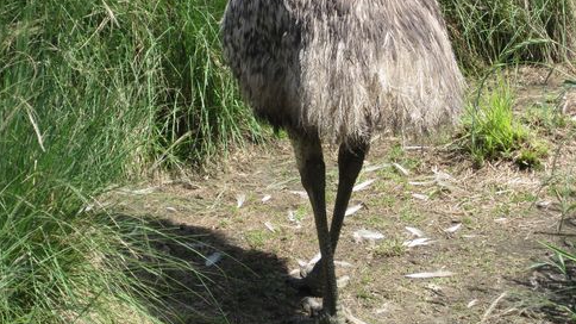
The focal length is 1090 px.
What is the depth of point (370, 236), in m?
5.39
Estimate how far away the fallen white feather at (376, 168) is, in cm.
607.4
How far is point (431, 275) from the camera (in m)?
4.99
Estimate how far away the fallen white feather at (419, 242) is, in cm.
528.1
